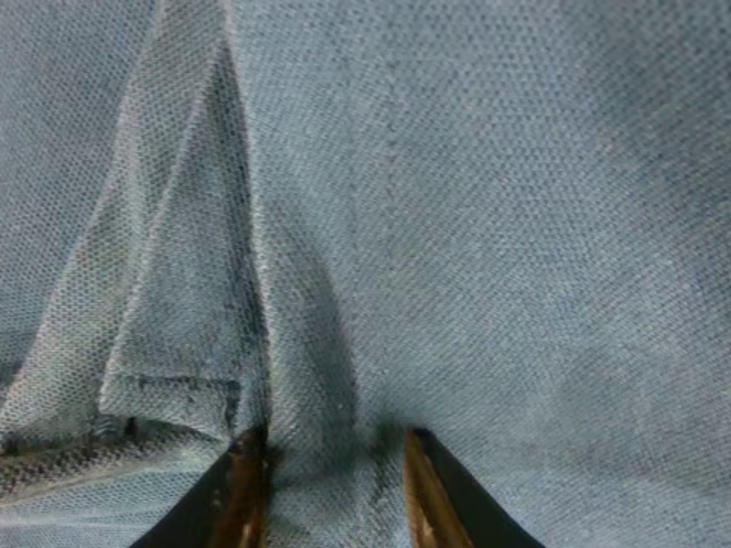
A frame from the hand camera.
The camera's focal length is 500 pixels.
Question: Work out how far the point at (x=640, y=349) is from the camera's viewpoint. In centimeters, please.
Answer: The camera is 9.3 centimeters from the point at (x=640, y=349).

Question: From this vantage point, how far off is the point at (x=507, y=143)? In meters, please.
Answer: 0.082 meters from the camera.

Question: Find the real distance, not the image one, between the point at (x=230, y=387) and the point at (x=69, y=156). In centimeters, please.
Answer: That's roughly 5.6 centimeters.

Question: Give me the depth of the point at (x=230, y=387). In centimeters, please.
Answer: It's roughly 10.0 centimeters from the lens.

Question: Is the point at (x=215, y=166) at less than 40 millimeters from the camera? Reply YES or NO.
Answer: NO.

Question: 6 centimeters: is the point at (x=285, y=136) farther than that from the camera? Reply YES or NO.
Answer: YES.

